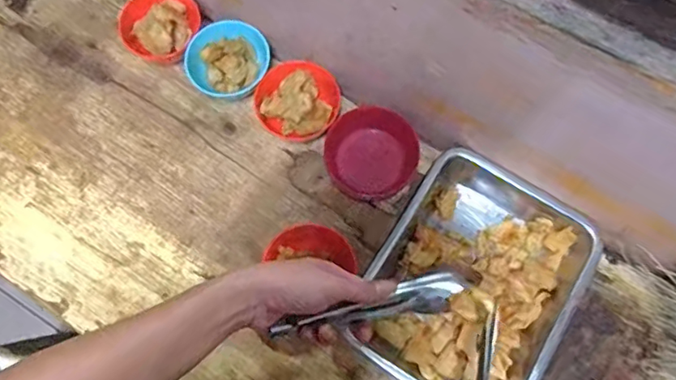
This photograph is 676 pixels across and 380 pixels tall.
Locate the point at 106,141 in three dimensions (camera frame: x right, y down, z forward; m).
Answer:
(-0.320, -0.068, 0.739)

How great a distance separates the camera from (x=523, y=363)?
653 mm

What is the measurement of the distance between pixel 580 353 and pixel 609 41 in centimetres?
40.8

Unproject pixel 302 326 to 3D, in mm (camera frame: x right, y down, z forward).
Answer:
(-34, 128, 526)

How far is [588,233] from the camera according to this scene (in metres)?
0.672

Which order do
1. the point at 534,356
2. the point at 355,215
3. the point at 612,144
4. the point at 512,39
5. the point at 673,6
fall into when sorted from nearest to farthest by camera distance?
the point at 673,6 < the point at 512,39 < the point at 612,144 < the point at 534,356 < the point at 355,215

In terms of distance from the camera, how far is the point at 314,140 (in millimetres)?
735

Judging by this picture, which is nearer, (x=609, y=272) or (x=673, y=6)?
(x=673, y=6)

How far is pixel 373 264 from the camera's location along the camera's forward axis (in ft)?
2.165

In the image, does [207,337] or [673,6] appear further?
[207,337]

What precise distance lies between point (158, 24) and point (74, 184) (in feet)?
0.795

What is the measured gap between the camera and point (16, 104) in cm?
74.1

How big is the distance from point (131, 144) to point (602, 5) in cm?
58.6

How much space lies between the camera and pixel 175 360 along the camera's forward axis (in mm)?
446

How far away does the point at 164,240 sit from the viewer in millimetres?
700

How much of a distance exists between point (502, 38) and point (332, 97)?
0.323m

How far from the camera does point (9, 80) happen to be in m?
0.750

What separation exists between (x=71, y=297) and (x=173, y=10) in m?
0.401

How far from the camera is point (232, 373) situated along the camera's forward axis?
0.657 metres

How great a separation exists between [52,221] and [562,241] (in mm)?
649

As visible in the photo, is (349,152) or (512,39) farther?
(349,152)

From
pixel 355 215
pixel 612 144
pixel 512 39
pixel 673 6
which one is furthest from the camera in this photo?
pixel 355 215

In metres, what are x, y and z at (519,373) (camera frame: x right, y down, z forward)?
(0.207, 0.209, 0.649)
